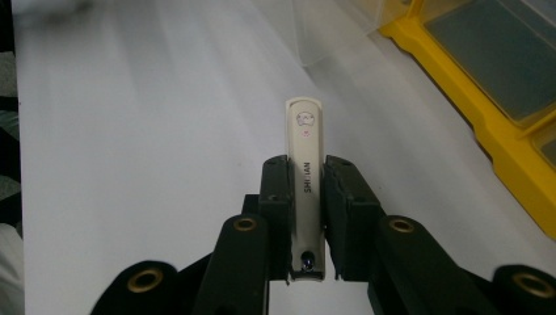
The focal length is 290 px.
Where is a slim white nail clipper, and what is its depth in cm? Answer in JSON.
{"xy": [303, 108], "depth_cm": 9.3}
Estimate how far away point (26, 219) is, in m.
0.220
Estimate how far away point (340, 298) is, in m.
0.178
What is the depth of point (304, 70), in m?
0.249
